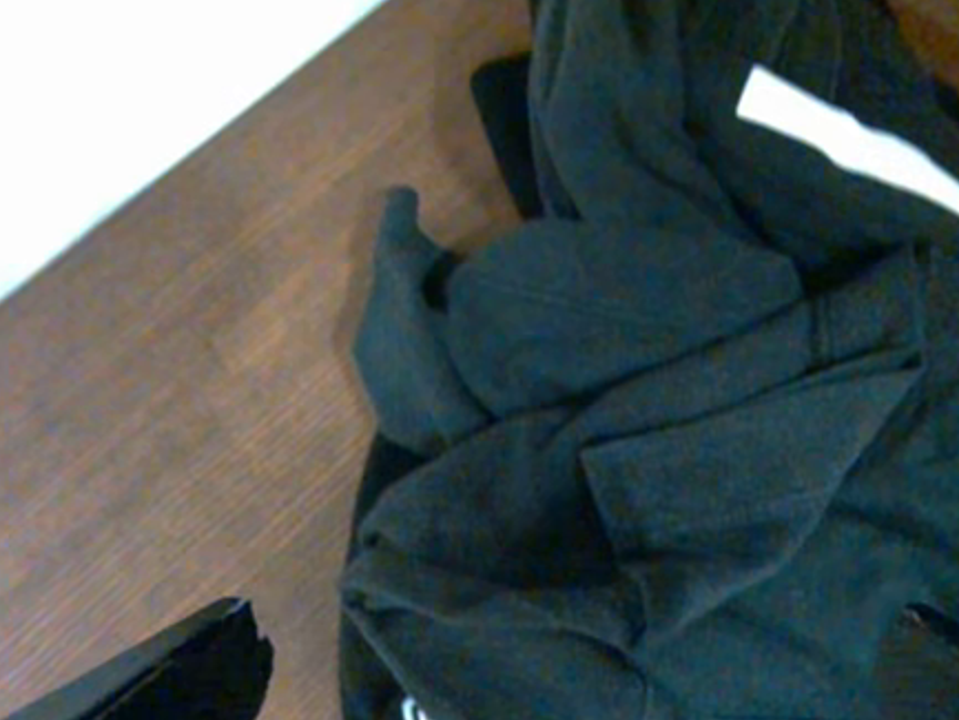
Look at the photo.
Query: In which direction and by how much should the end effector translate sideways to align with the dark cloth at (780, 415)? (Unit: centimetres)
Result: right by 4.9
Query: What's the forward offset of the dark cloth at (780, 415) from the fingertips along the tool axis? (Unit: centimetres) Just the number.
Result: 7.7
